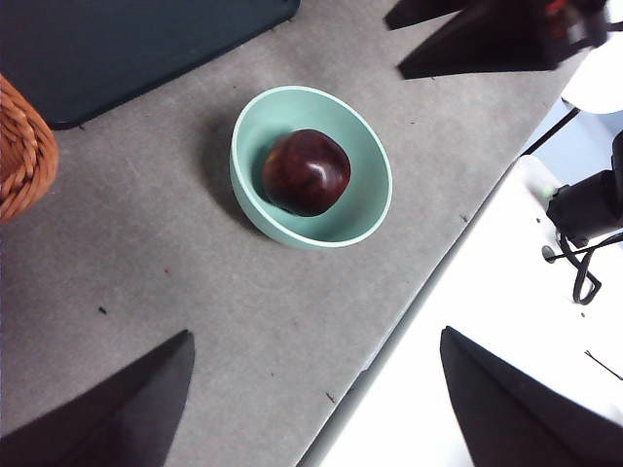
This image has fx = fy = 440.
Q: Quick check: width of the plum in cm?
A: 5.8
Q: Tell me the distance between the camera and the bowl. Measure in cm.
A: 33.8
